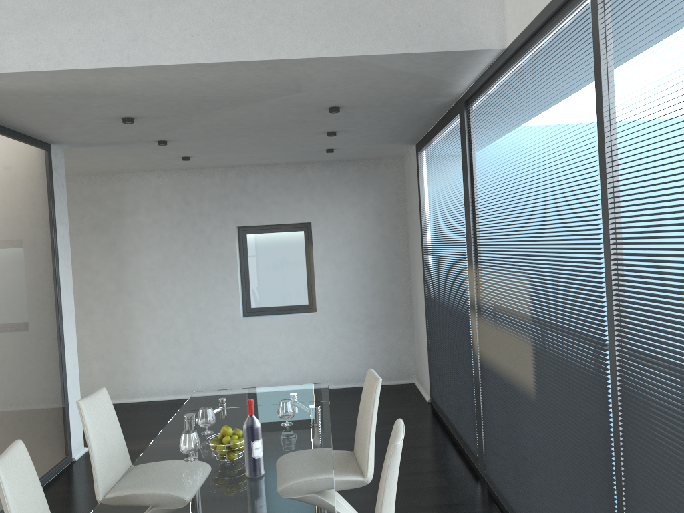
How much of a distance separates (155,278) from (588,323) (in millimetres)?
5608

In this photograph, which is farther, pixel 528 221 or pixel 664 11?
pixel 528 221

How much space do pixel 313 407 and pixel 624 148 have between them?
7.55 ft

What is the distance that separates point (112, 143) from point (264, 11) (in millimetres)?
2567

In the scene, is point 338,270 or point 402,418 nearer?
point 402,418

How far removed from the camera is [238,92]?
3.73 metres

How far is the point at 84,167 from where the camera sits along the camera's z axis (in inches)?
250

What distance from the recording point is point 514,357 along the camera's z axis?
333 cm

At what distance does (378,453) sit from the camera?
4788 mm

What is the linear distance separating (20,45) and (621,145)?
2921 mm

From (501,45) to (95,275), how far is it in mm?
5497

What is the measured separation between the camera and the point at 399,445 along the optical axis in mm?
2188

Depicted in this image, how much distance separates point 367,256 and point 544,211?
4.28 meters

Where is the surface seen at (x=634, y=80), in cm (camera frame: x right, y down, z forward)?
(95, -57, 193)

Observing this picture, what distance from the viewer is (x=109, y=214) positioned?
6954 mm

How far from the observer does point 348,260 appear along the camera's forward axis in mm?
7065

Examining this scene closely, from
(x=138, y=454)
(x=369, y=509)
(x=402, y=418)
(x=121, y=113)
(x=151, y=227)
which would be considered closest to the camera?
(x=369, y=509)

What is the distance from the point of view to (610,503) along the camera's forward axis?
2.28 metres

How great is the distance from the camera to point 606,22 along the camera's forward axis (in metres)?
2.10

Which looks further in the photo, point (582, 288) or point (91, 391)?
point (91, 391)

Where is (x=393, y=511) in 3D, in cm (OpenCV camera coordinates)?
(19, 96, 223)

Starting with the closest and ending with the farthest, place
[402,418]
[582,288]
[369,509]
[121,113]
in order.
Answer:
[582,288] < [369,509] < [121,113] < [402,418]

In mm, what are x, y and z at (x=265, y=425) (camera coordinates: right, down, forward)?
(-419, 928, 3248)
